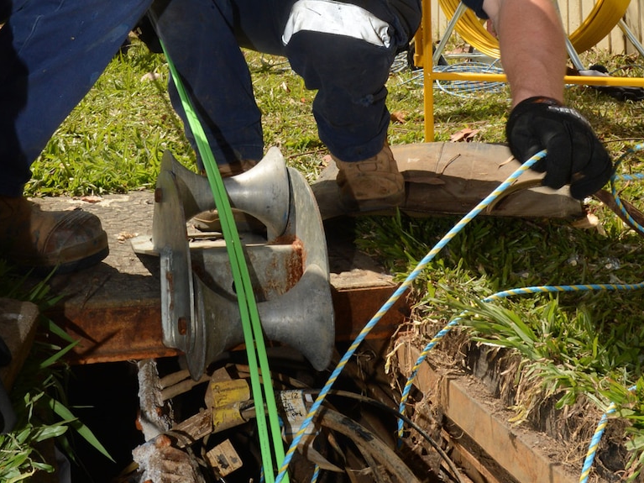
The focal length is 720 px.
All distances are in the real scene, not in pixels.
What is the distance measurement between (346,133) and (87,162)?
153cm

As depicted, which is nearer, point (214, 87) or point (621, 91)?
point (214, 87)

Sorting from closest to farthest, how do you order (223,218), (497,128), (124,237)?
(223,218) → (124,237) → (497,128)

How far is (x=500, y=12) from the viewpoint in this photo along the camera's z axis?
2.20 m

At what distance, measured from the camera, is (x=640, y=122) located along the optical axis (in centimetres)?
405

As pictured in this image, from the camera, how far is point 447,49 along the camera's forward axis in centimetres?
677

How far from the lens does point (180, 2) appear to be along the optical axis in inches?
96.0

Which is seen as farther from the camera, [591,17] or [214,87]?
[591,17]

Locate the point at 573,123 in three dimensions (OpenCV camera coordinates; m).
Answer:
(0.58, -0.27, 1.66)

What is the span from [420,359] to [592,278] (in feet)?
2.18

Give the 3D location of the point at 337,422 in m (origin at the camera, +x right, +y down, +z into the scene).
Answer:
(0.05, 0.57, 2.25)

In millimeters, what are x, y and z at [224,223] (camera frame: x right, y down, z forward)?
(-250, -45, 1842)

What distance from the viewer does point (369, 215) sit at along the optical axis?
269 cm

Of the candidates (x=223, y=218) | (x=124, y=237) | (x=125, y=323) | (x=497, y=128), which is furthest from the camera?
(x=497, y=128)

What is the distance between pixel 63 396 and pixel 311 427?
758 millimetres

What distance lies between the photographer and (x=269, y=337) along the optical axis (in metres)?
2.01

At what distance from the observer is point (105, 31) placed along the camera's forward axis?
7.08 feet

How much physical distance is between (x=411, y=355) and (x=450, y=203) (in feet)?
2.05

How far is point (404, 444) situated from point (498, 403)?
61 centimetres

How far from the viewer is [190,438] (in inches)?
91.5

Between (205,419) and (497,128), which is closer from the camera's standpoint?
(205,419)

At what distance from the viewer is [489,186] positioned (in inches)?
105

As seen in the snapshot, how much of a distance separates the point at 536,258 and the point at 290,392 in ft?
3.15
